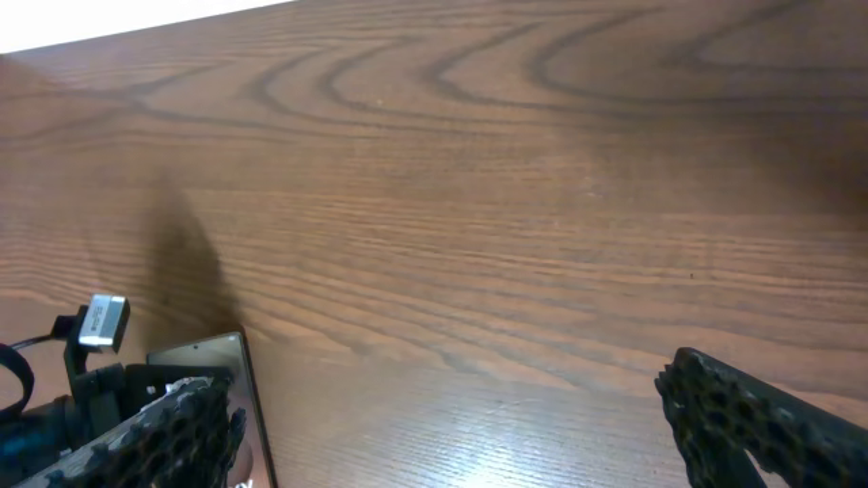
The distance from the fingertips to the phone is 37.4 cm.
